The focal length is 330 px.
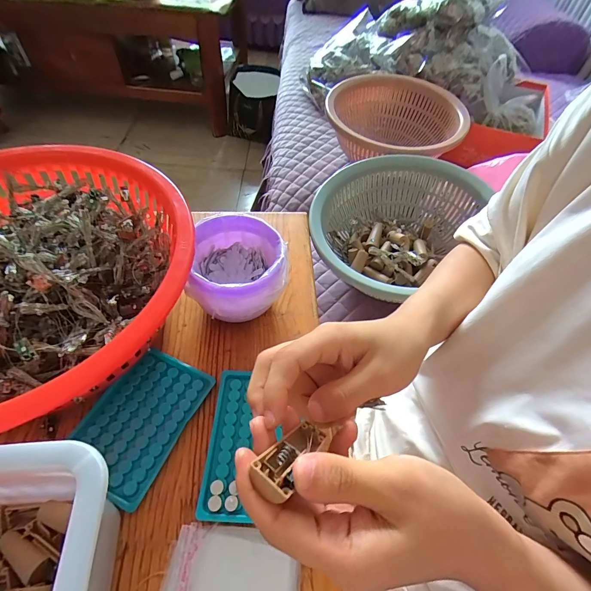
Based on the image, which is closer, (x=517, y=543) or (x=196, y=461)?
(x=517, y=543)

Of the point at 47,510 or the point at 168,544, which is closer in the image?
the point at 47,510

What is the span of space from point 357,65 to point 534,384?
85.4 centimetres

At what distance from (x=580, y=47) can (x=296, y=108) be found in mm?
1039

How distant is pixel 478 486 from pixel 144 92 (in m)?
1.750

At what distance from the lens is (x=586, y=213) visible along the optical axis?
0.689ft

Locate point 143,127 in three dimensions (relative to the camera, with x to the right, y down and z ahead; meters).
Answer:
(-0.705, -0.778, 1.538)

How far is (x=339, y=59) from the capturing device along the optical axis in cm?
83.6

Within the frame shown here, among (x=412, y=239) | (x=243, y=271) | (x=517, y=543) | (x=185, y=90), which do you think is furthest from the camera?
(x=185, y=90)

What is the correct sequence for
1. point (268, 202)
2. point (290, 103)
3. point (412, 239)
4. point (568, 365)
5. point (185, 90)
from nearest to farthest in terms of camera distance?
point (568, 365) < point (412, 239) < point (268, 202) < point (290, 103) < point (185, 90)

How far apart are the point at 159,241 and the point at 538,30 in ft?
4.536

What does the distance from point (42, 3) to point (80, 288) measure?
1.440 m

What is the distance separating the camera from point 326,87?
852 mm

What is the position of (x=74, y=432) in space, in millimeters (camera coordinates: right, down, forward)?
(-208, 129, 312)

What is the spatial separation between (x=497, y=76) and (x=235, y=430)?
83.3cm

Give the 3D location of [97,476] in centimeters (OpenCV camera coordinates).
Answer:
(-12.4, 11.3, 20.7)

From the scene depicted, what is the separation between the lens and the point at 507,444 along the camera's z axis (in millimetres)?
229

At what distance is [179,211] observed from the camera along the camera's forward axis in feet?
1.090

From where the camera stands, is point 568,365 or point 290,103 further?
point 290,103

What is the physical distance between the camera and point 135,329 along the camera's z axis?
0.261 metres

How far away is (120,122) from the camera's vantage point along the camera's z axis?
149.7 cm

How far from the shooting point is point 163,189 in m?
0.364

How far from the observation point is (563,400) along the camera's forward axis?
0.206 m
